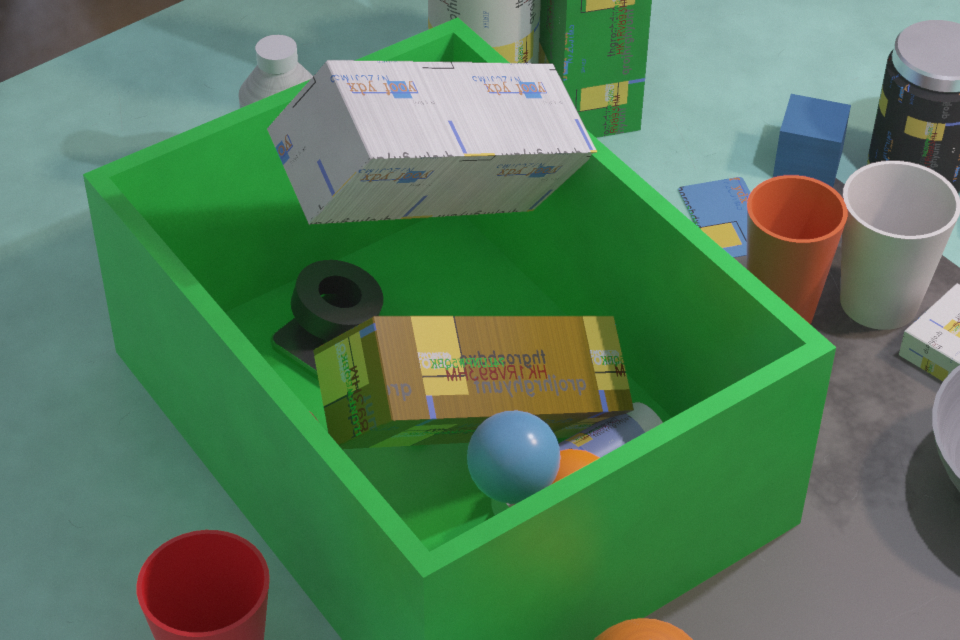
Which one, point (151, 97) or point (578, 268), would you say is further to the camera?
point (151, 97)

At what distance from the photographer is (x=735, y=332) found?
4.003 feet

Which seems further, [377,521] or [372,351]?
[372,351]

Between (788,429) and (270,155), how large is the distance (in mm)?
412

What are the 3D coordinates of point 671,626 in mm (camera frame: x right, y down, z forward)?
(114, 182, 1139)

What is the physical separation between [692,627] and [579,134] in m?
0.332

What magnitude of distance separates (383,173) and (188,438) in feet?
0.874

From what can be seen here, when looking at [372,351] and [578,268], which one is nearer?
[372,351]

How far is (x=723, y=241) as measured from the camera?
146.7cm

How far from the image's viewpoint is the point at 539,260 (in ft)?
4.616

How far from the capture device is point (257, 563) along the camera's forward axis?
1.144 m

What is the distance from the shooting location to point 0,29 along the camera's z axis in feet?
9.523

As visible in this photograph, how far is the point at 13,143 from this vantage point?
1543 mm

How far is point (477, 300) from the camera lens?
1.417 metres

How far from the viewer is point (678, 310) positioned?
126.8 centimetres

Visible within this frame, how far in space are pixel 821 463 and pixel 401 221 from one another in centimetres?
37.3

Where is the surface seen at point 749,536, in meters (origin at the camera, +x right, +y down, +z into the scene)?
(0.175, 0.140, 1.242)
